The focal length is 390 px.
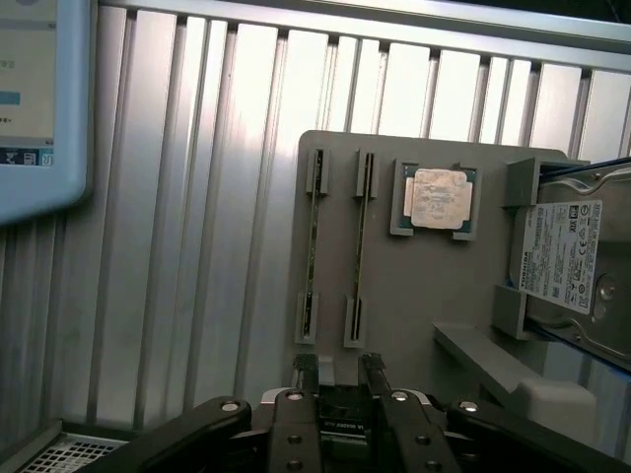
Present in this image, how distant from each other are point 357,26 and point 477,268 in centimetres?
21.0

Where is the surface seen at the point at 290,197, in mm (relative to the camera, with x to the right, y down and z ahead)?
(-19, -34, 304)

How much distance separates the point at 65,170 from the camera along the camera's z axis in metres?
0.27

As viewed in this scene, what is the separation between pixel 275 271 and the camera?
30.7 centimetres

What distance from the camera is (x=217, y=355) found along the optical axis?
30.9cm

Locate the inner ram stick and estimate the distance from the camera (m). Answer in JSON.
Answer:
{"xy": [360, 246], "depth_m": 0.293}

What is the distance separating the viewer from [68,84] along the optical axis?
0.883 feet

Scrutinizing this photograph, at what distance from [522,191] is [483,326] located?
107 millimetres

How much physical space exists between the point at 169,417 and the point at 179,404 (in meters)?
0.01

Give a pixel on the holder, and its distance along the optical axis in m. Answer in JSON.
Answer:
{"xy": [414, 295], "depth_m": 0.300}

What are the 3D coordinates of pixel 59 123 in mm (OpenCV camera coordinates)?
(-179, -83, 269)

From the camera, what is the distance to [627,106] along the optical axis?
30.2 centimetres

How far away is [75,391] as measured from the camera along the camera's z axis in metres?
0.31

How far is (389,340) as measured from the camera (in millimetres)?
301

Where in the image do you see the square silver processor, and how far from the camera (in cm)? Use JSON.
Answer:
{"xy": [439, 197], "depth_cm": 28.4}

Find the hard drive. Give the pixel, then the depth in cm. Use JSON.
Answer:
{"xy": [573, 256], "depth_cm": 22.0}

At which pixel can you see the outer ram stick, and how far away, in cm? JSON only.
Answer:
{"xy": [311, 246], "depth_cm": 29.5}

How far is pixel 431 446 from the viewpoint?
8.1 cm

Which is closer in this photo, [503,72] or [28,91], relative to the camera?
[28,91]

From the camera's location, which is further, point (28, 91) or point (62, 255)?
point (62, 255)

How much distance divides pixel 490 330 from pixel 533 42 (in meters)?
0.23
